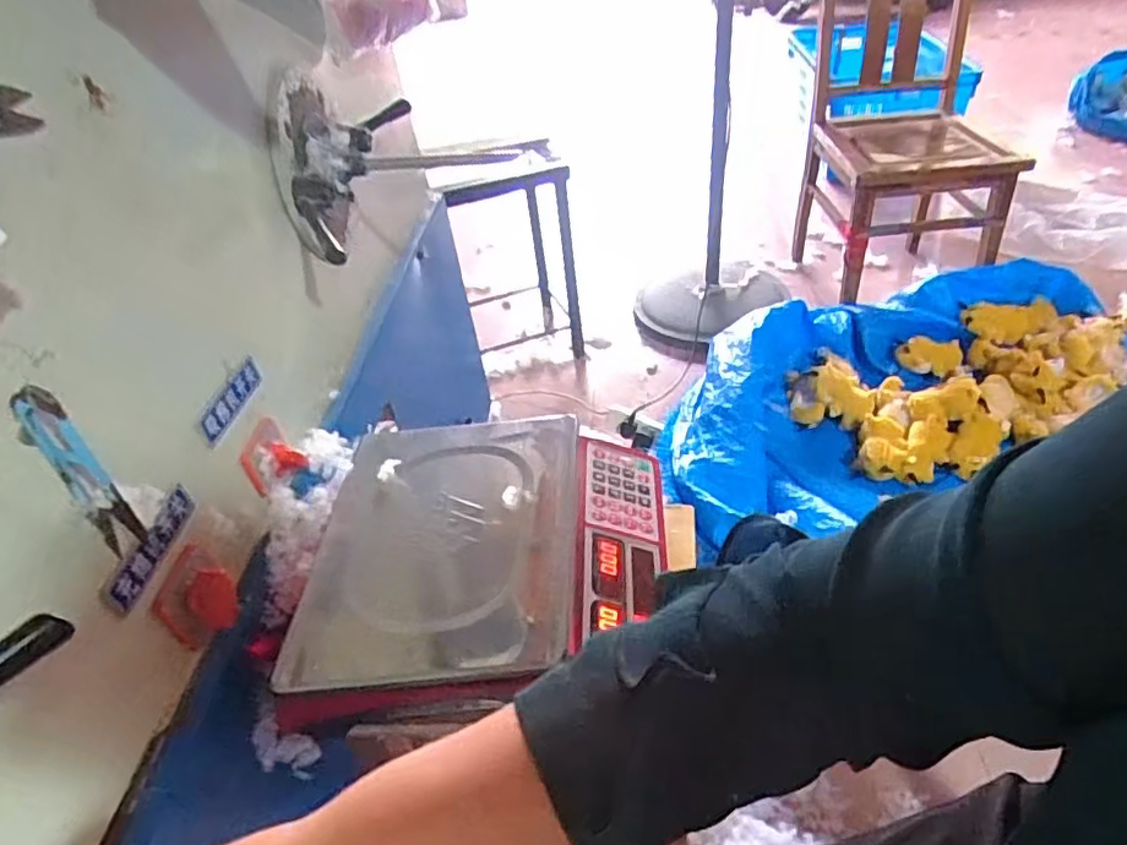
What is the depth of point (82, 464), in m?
0.417
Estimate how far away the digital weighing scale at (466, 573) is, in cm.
65.3
